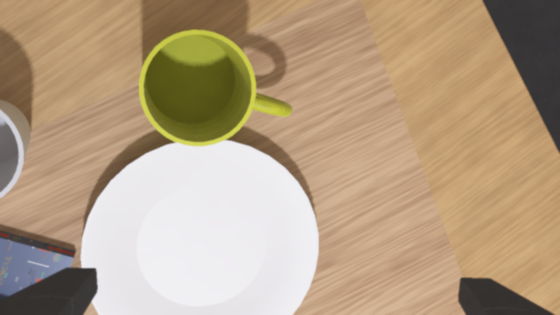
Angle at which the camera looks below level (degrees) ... 73°
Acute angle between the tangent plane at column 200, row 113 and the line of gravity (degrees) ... 90°
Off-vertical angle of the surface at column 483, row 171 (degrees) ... 90°
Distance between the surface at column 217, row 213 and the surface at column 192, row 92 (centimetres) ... 11 centimeters
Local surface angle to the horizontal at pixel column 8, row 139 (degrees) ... 0°
